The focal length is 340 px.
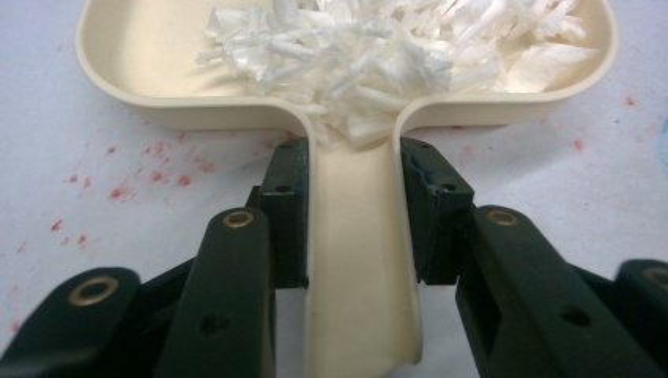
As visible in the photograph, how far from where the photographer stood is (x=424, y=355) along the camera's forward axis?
0.353 ft

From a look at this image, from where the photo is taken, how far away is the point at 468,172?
123 millimetres

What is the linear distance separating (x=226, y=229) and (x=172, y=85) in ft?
0.245

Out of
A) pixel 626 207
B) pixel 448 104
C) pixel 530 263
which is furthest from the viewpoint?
pixel 626 207

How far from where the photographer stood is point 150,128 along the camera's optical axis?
0.128 meters

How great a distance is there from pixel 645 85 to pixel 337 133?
0.126 m

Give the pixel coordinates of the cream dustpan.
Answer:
(158, 54)

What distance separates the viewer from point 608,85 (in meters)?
0.133

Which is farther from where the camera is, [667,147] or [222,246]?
[667,147]

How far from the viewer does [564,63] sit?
10.7 cm

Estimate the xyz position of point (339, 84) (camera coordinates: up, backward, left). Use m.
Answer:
(0.031, -0.102, -0.002)

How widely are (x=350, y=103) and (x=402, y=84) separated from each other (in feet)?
0.054

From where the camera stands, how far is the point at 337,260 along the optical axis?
0.306 feet

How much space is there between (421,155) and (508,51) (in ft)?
0.173

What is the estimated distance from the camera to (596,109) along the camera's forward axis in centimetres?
13.0

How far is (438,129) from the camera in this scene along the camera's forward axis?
12.7 centimetres

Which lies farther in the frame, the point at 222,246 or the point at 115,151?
the point at 115,151

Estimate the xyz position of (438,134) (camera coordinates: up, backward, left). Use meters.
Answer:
(0.020, -0.126, -0.039)
